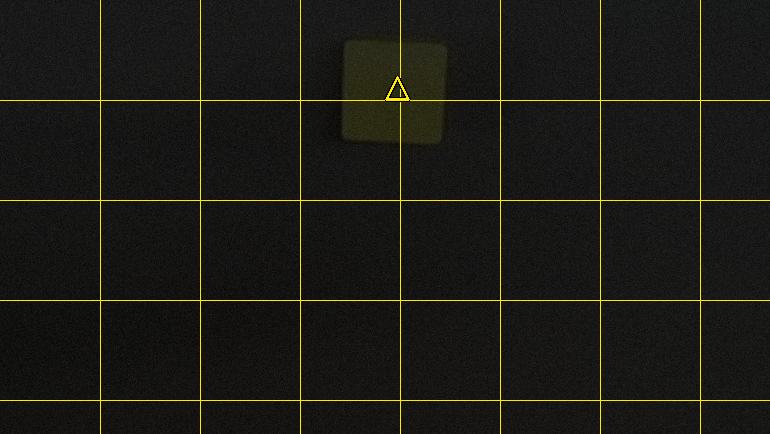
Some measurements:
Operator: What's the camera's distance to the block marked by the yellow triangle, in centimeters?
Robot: 52.0 centimeters
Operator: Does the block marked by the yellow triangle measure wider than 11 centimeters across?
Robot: nope
